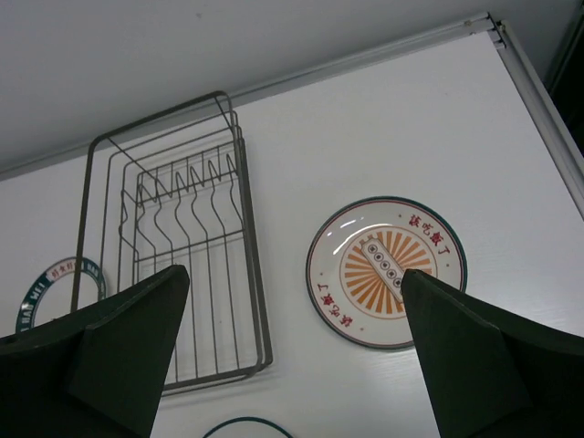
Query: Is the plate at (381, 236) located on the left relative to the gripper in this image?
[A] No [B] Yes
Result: [A]
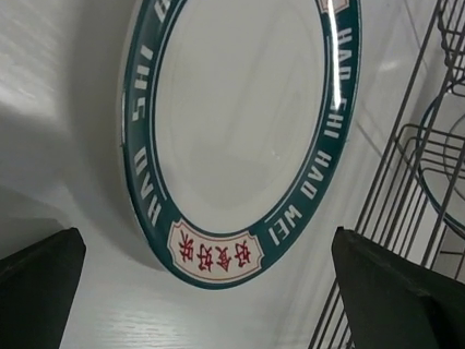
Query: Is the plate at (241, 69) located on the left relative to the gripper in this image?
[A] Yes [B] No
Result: [B]
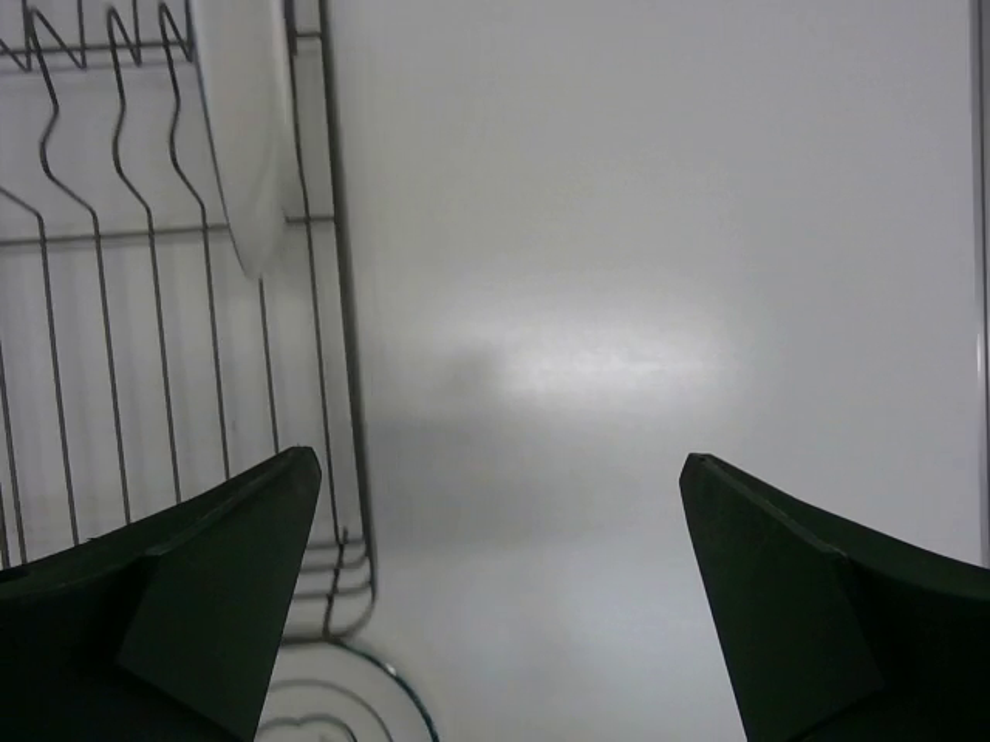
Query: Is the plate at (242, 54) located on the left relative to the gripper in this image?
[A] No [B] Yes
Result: [B]
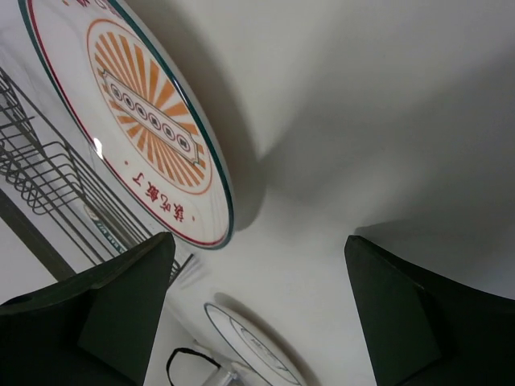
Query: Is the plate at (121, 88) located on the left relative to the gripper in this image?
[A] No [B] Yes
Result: [B]
